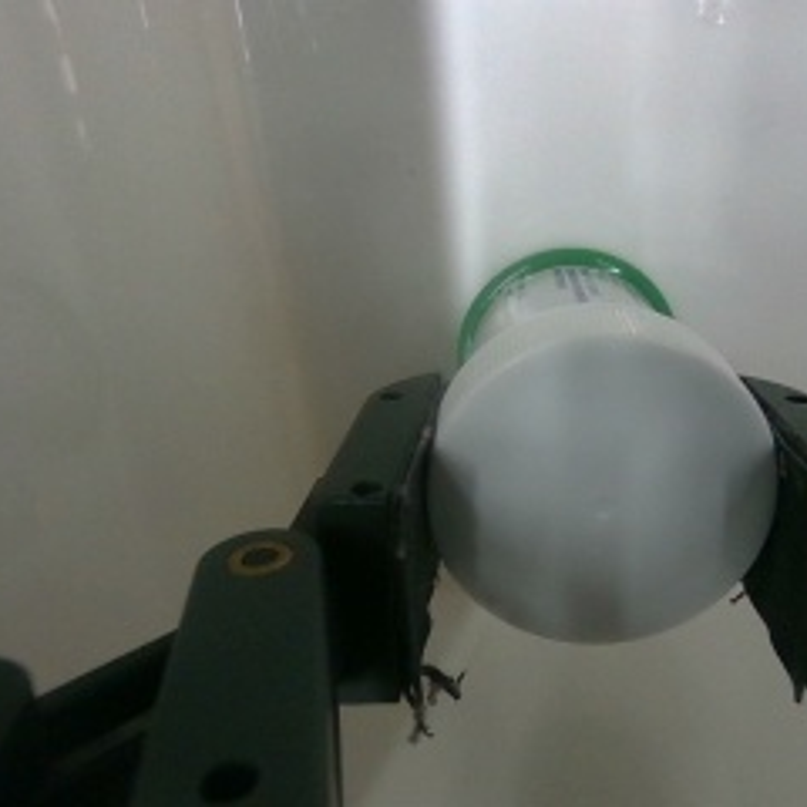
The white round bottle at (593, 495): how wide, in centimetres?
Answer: approximately 4 cm
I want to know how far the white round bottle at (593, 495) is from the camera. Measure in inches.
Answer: approximately 3 in
